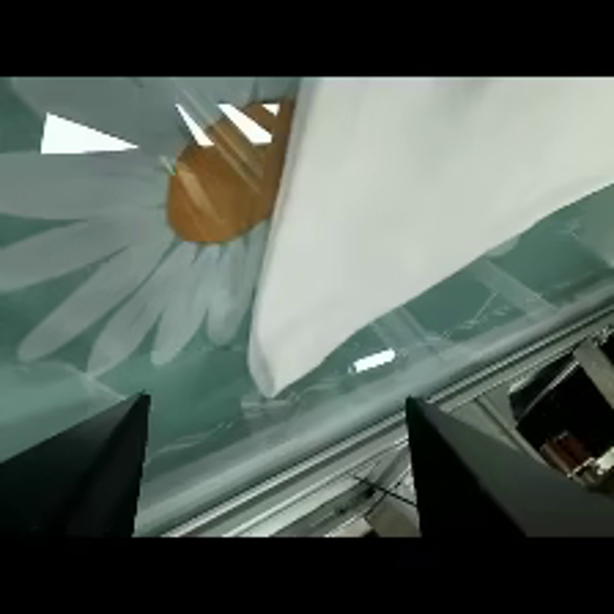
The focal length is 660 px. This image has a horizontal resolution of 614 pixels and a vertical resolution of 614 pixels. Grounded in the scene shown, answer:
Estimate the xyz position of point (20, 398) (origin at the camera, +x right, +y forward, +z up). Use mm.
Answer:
(-67, 165, -20)

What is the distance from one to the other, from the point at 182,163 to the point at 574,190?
0.220m

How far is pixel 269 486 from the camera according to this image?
0.345 meters

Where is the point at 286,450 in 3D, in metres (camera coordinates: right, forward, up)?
(0.000, 0.327, -0.066)

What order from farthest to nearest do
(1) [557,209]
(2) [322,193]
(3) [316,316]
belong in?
(1) [557,209] → (3) [316,316] → (2) [322,193]

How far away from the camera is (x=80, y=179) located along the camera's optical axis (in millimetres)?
126

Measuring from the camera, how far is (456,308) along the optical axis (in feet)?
1.058

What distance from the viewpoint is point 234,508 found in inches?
13.12

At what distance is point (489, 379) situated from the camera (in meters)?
0.467

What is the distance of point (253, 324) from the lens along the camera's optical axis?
0.210 m

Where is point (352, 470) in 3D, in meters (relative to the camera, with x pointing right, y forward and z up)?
(0.039, 0.384, -0.089)

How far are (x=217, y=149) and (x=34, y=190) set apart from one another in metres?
0.040

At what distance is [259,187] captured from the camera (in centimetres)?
16.0

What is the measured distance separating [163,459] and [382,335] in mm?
108

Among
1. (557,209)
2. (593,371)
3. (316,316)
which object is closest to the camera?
(316,316)

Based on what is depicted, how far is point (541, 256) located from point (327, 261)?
0.183 metres

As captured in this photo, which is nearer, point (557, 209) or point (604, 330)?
point (557, 209)

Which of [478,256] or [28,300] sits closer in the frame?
[28,300]

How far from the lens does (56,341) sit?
15.7cm

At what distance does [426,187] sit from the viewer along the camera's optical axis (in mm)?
212

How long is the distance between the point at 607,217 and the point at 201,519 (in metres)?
0.271

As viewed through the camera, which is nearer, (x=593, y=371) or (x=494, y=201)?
(x=494, y=201)

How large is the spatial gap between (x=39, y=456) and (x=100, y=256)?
6.9 cm
